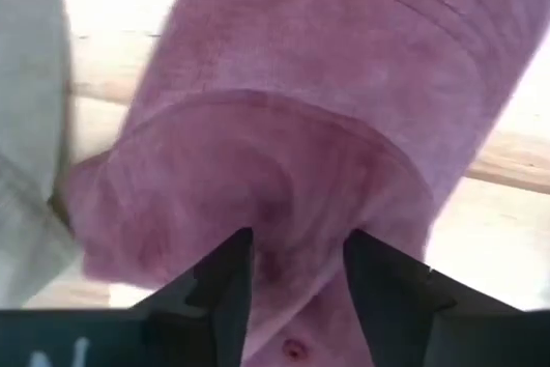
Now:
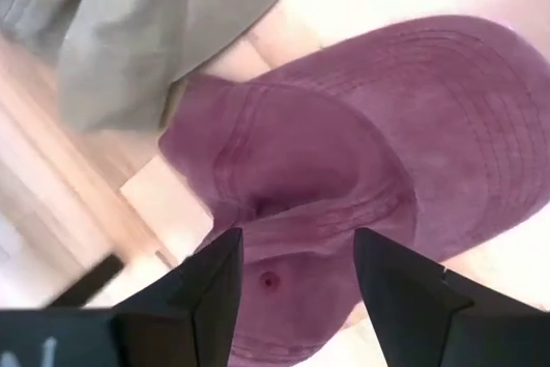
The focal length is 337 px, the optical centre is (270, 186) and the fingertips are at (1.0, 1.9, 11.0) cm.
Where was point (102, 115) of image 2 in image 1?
[6, 287]
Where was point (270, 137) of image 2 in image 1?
[170, 202]
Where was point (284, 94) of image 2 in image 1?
[152, 136]
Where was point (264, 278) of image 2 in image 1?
[288, 348]
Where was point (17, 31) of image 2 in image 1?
out of view
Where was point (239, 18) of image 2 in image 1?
[43, 84]
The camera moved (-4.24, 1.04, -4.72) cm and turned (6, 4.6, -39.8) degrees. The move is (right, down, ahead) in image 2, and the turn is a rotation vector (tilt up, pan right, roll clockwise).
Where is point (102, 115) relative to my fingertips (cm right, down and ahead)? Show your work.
Match in image 1: (6, 287)
Lens distortion: small
With the camera's turn undone = (6, 287) rotated by (-6, -4.6, 39.8) degrees = (-58, 111)
Shift in x = -58 - 102 = -160 px
Pixels from centre = -58 - 270 = -328 px
Depth = (focal length × move right - pixels from centre × move ahead) / shift = (337 × (-4.24) - (-328) × (-4.72)) / (-160) = (-1428.88 - 1548.16) / (-160) = -2977.04 / (-160) = 18.6 cm
Right of the camera ≈ -9.4 cm
Down from the camera ≈ -4.0 cm
From the fingertips = (right, down, depth) - fingertips = (-9.4, -4.0, 18.6) - (1.0, 1.9, 11.0) = (-10.4, -5.9, 7.6) cm
Would closing now pinch that exact spot? no
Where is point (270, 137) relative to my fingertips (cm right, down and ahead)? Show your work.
Match in image 1: (170, 202)
Lens distortion: small
With the camera's turn undone = (170, 202) rotated by (-6, -4.6, 39.8) degrees = (143, 157)
Shift in x = 143 - 270 = -127 px
Pixels from centre = 143 - 270 = -127 px
Depth = (focal length × move right - pixels from centre × move ahead) / shift = (337 × (-4.24) - (-127) × (-4.72)) / (-127) = (-1428.88 - 599.44) / (-127) = -2028.32 / (-127) = 16.0 cm
Right of the camera = (x - centre x) × depth / focal length = (270 - 270) × 16.0 / 337 = 0.0 cm
Down from the camera = (y - centre y) × depth / focal length = (137 - 186) × 16.0 / 337 = -2.3 cm
From the fingertips = (right, down, depth) - fingertips = (0.0, -2.3, 16.0) - (1.0, 1.9, 11.0) = (-1.0, -4.2, 5.0) cm
Would closing now pinch that exact spot? no
